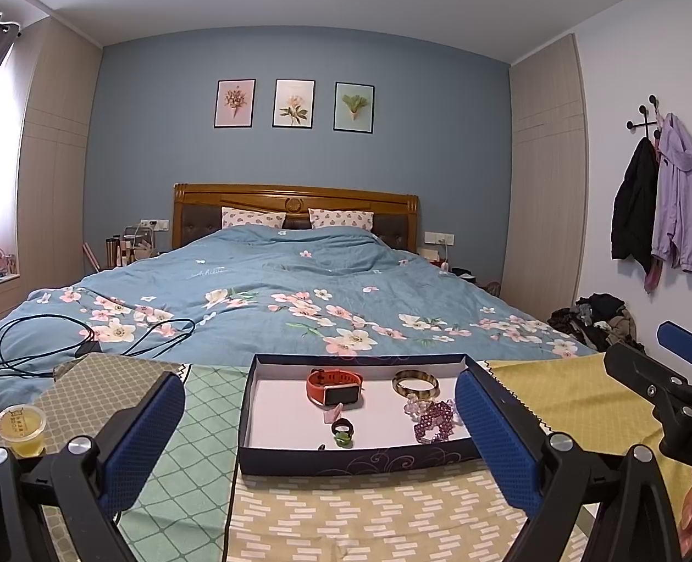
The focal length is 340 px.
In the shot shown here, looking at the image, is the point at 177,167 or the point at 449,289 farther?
the point at 177,167

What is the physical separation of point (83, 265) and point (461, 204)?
10.697 ft

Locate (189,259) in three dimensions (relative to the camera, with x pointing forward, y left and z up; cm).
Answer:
(151.0, 75.3, 10.3)

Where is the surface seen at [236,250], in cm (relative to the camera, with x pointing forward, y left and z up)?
(177.0, 59.5, 16.5)

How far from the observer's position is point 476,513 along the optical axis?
0.214m

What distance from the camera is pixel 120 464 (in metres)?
0.057

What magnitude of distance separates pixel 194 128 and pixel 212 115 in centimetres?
17.2

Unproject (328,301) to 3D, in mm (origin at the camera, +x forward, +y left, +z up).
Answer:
(1032, 53, -63)

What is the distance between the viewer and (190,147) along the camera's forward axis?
88.92 inches

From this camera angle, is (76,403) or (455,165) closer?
(76,403)

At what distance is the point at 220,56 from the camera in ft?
6.968

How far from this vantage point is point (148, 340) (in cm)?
69.2

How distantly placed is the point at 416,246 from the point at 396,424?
2362mm

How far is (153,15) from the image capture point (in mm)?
1652

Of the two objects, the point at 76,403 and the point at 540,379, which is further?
the point at 540,379

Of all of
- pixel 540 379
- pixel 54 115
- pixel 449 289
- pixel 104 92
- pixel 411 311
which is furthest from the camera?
pixel 104 92

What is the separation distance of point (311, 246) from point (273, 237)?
0.256 meters

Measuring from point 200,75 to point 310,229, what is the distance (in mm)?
1579

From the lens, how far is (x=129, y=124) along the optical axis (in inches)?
84.12

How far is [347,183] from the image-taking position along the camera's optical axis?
2.464 meters

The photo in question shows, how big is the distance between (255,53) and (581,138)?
247.2 centimetres

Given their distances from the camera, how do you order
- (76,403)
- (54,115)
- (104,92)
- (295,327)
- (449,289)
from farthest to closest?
(104,92) > (54,115) > (449,289) > (295,327) > (76,403)

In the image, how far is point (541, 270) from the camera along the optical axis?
7.310 feet
